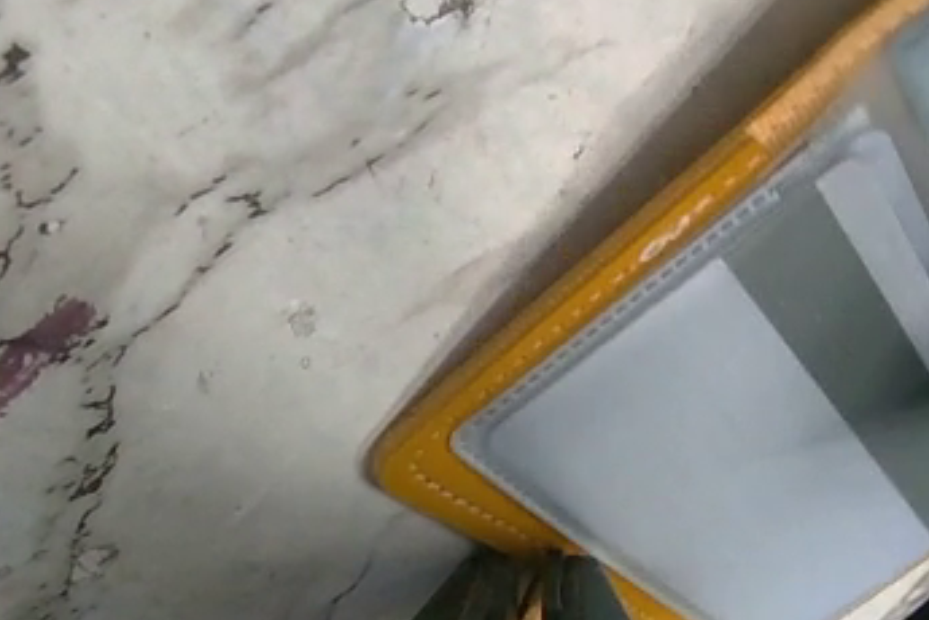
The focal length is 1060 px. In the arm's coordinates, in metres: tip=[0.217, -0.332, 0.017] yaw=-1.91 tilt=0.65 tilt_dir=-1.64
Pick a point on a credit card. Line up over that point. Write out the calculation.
Credit card: pixel (704, 462)
Going straight down, the gripper lands at: (529, 578)
Offset right in the picture ≈ 0.024 m
Offset up in the picture ≈ 0.015 m
Picture right, in the arm's axes = (cos(yaw), sin(yaw)) = (cos(-1.91), sin(-1.91)) = (-0.333, -0.943)
Picture up, in the arm's axes = (-sin(yaw), cos(yaw)) = (0.943, -0.333)
Move = offset right × picture right + offset up × picture up = 0.024 × (-0.333, -0.943) + 0.015 × (0.943, -0.333) = (0.006, -0.028) m
Target = tip + move = (0.217, -0.332) + (0.006, -0.028) = (0.223, -0.360) m
Length of the move = √(0.006² + (-0.028)²) = 0.029 m
Lined up before the move (within 0.02 m)? 0.029 ≥ 0.02, so no
